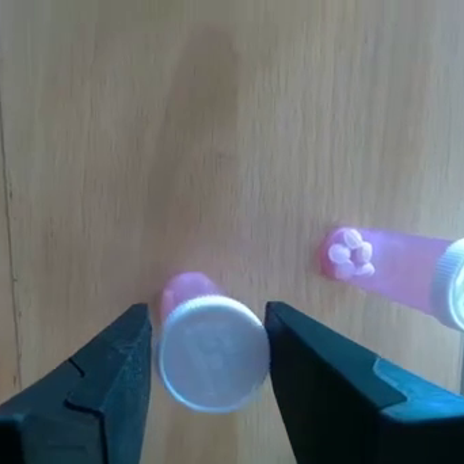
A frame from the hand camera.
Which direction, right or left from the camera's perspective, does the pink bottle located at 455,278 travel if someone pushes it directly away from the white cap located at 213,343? Right
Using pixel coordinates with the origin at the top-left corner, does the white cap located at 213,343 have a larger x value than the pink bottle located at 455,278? No
